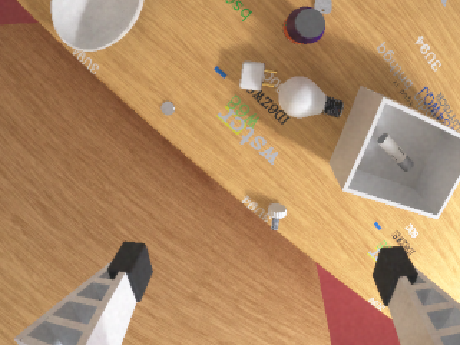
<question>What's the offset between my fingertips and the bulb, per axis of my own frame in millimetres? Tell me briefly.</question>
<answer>I'd say 51 millimeters to the right, 17 millimeters up and 270 millimeters forward.</answer>
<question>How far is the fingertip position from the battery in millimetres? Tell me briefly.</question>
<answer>Estimated at 363 millimeters.</answer>
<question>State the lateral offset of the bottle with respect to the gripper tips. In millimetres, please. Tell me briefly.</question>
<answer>About 39 millimeters to the right, I think.</answer>
